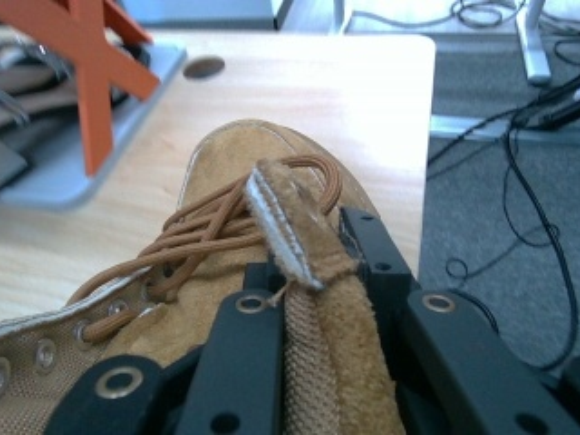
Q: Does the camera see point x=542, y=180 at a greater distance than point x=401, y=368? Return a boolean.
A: true
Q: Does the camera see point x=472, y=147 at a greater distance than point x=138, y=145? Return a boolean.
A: true
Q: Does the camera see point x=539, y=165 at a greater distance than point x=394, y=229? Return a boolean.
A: true
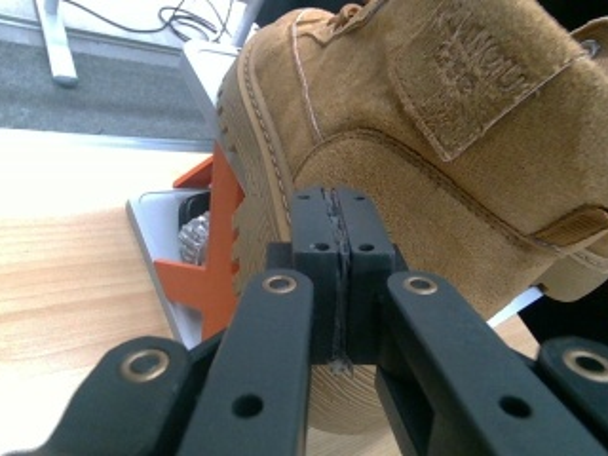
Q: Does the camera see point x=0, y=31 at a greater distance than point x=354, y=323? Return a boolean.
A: true
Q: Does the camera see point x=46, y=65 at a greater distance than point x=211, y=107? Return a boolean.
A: true
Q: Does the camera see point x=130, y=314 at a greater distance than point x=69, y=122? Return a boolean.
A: false
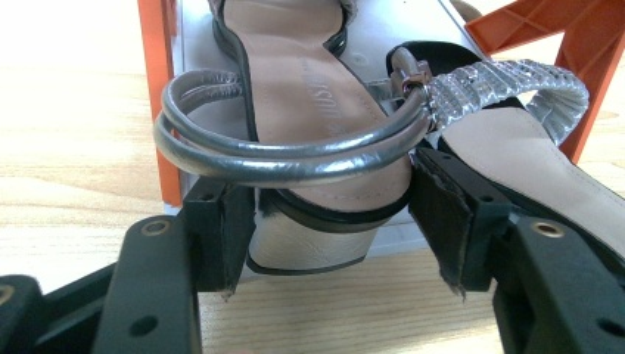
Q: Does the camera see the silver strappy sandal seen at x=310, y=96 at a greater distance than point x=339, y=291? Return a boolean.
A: false
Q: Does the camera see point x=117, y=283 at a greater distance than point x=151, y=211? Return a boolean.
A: false
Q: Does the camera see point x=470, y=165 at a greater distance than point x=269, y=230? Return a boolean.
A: true
